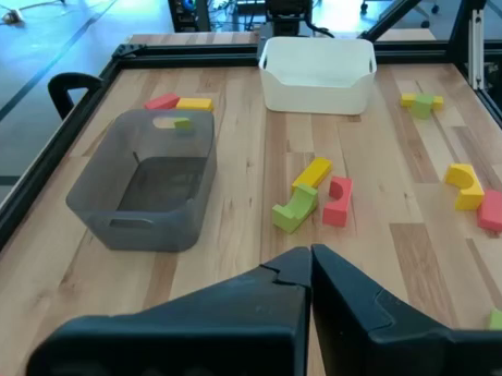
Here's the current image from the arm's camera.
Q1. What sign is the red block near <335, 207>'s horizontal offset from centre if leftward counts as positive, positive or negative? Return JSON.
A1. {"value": "negative"}

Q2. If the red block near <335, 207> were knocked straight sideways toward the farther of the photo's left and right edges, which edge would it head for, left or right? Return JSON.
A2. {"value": "left"}

